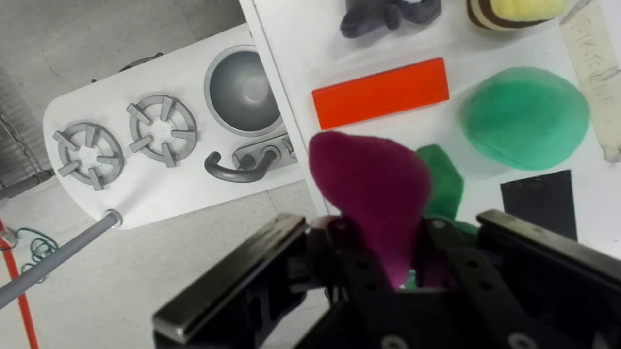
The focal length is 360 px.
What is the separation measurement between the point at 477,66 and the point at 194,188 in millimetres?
598

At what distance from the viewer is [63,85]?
3.749ft

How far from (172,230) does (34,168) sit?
47.2cm

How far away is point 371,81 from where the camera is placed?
0.247 meters

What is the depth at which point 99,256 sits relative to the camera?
1.363 m

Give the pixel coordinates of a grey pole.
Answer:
(63, 257)

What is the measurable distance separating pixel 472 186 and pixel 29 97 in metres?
1.392

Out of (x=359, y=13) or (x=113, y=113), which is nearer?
(x=359, y=13)

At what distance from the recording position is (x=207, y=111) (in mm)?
665

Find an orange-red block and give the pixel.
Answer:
[381, 93]

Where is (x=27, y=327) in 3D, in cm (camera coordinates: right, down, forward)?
(-119.7, 65.3, 151.2)

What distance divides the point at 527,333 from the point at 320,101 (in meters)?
0.206

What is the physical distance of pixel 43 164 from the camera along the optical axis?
1.250m

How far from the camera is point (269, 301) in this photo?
9.9cm

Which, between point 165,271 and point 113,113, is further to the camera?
point 165,271

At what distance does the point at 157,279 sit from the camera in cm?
137.2

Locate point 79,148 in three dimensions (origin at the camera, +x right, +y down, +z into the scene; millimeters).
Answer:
(-454, -51, 703)

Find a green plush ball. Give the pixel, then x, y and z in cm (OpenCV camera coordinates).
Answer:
[526, 118], at (12.4, -3.2, 20.3)

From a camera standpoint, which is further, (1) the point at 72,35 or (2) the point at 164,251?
(2) the point at 164,251

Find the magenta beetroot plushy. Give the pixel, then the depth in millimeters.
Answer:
[368,175], 151 millimeters

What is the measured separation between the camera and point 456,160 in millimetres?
272
